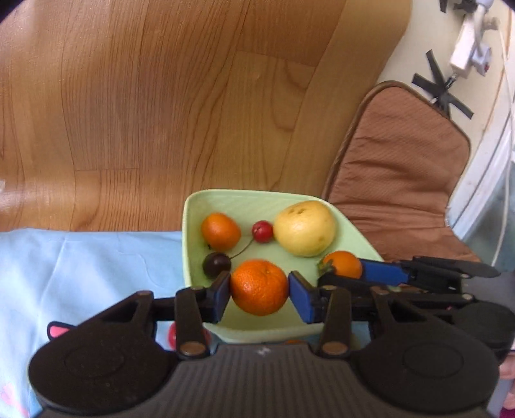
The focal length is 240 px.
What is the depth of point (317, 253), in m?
0.245
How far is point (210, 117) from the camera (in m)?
0.232
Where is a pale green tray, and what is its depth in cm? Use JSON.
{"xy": [247, 206], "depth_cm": 26.7}
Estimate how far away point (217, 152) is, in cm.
26.3
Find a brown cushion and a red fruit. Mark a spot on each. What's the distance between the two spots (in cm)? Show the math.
Brown cushion: at (401, 160), depth ≈ 31.3 cm
Red fruit: at (261, 230), depth ≈ 26.2 cm
Difference across the image ≈ 23.4 cm
Depth difference = 31.3 − 26.2 = 5.1 cm
Total distance = √(difference across the image² + depth difference²) = √(23.4² + 5.1²) = 23.9 cm
